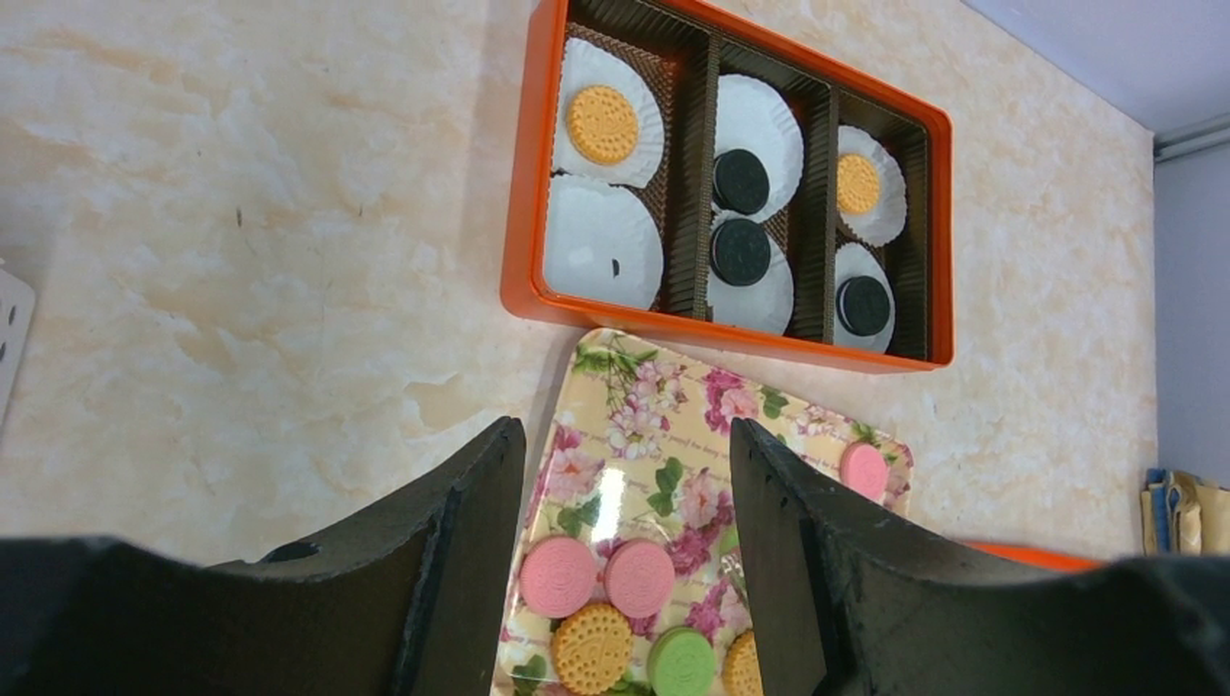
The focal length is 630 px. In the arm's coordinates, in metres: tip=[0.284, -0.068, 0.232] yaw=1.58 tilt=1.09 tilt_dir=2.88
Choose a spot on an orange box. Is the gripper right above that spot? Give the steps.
Orange box: pixel (725, 331)
Where the gripper would land: (439, 439)
Error right in the image ≈ 0.150 m
Error up in the image ≈ 0.065 m
Image right, in the arm's axes = (cos(yaw), sin(yaw)) = (cos(1.58), sin(1.58)) = (-0.009, 1.000)
Image up, in the arm's axes = (-sin(yaw), cos(yaw)) = (-1.000, -0.009)
Move = error right × image right + error up × image up = 0.150 × (-0.009, 1.000) + 0.065 × (-1.000, -0.009) = (-0.066, 0.149) m
Target = tip + move = (0.284, -0.068) + (-0.066, 0.149) = (0.218, 0.081) m
Length of the move = √((-0.066)² + 0.149²) = 0.163 m
Lined up (within 0.02 m)? 0.163 ≥ 0.02, so no
